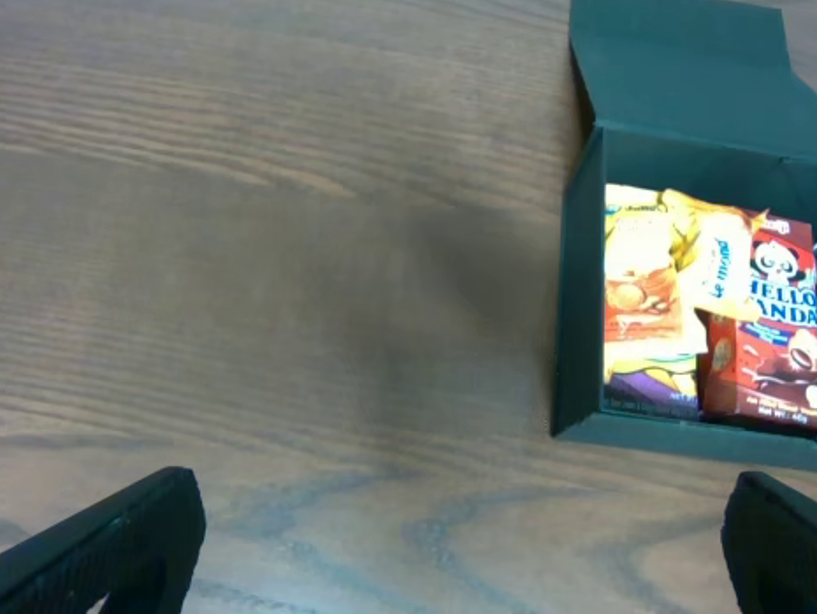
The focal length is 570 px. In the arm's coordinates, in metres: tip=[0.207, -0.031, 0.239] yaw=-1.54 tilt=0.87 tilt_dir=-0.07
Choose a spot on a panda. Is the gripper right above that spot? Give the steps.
Panda: pixel (773, 255)
Where the gripper would land: (406, 533)
Gap right in the image ~ 0.226 m
Gap up in the image ~ 0.163 m
Image right, in the arm's axes = (cos(yaw), sin(yaw)) = (cos(-1.54), sin(-1.54)) = (0.031, -1.000)
Image up, in the arm's axes = (-sin(yaw), cos(yaw)) = (1.000, 0.031)
Move = gap right * image right + gap up * image up = 0.226 * (0.031, -1.000) + 0.163 * (1.000, 0.031) = (0.170, -0.221) m
Goal = tip + move = (0.207, -0.031) + (0.170, -0.221) = (0.377, -0.252) m
Length of the move = sqrt(0.170**2 + (-0.221)**2) = 0.279 m
Lined up (within 0.02 m)? 0.279 >= 0.02, so no
